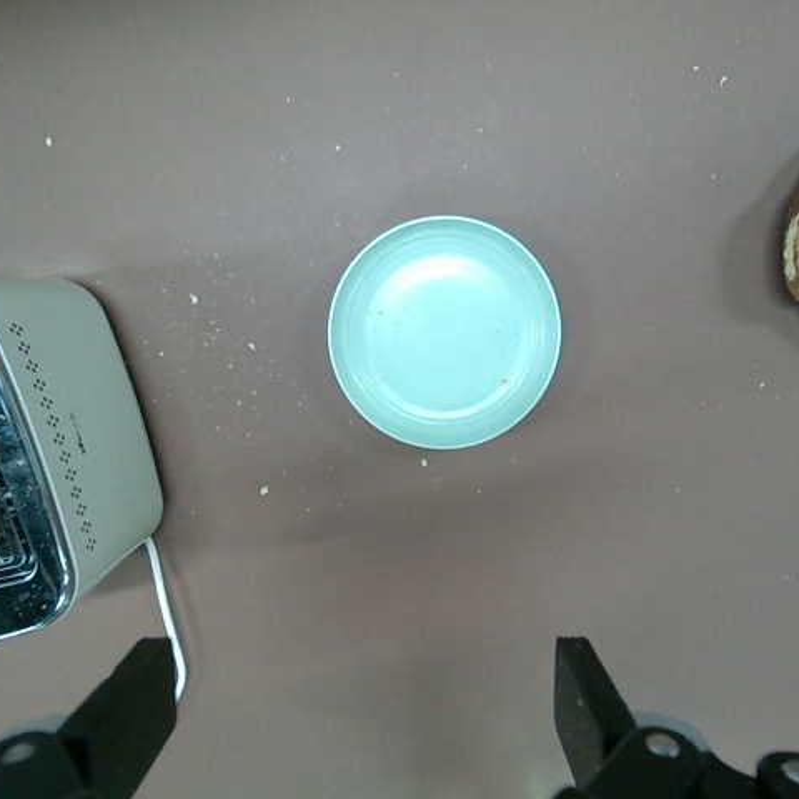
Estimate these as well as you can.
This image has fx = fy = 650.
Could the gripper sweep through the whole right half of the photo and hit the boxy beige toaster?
no
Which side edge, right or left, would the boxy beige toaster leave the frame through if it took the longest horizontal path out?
right
